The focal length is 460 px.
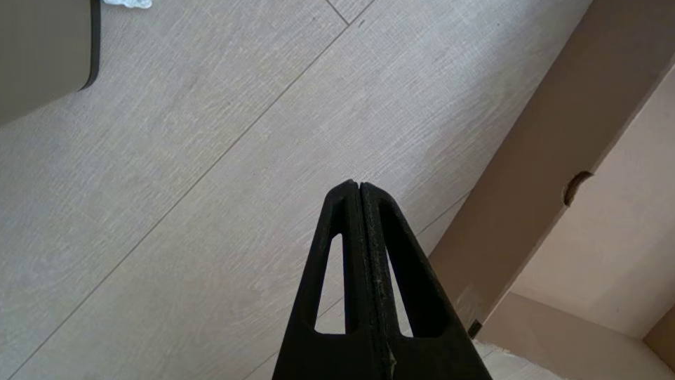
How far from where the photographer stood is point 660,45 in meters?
0.332

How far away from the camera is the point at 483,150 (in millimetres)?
467

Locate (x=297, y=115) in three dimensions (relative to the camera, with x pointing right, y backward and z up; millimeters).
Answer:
(-39, -433, 69)

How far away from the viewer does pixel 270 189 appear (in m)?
0.457

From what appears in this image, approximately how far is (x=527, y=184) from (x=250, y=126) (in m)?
0.256

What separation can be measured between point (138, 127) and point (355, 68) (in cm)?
20.7

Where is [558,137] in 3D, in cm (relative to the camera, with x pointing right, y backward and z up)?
(18.6, -39.6, 4.4)

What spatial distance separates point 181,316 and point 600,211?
0.479 m

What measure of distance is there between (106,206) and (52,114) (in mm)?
97

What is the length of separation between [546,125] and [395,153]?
13.7cm

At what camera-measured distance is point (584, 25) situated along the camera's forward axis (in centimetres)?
42.2

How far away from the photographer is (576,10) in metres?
0.425

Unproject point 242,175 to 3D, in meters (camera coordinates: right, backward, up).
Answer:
(-0.094, -0.449, 0.014)

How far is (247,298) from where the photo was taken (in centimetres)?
50.3

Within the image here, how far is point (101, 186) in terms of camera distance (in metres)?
0.436

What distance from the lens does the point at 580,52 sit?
0.411 metres

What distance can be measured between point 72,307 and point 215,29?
0.337 metres

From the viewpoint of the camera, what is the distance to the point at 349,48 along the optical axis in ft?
1.363
